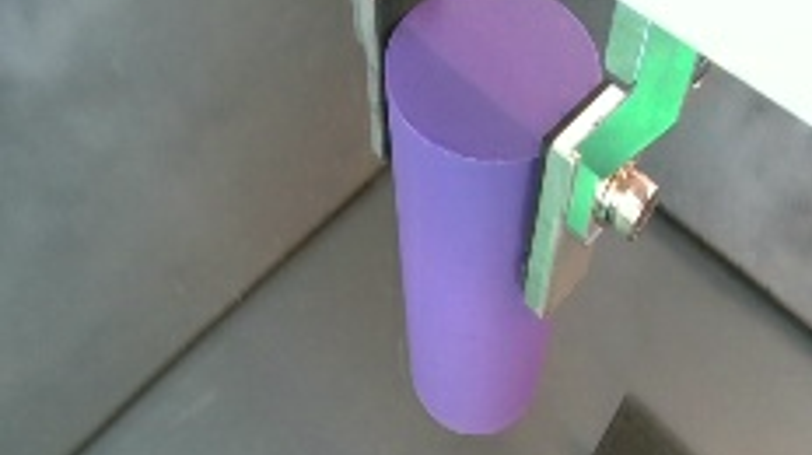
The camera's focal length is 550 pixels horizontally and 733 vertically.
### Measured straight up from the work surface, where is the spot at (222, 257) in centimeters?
It's 2.3 centimetres up.

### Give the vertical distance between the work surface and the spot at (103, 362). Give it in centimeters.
It's 2.3 centimetres up.

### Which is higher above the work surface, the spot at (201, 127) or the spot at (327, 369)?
It's the spot at (201, 127).

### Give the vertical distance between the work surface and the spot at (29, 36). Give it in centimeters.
It's 11.7 centimetres up.

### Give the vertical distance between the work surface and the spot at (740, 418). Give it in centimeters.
Its height is 0.0 centimetres.

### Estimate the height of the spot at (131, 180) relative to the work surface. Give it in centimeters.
Its height is 6.5 centimetres.

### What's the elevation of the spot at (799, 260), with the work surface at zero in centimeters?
It's 2.6 centimetres up.

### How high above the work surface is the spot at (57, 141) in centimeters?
It's 8.8 centimetres up.

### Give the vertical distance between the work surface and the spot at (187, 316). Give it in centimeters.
It's 1.5 centimetres up.

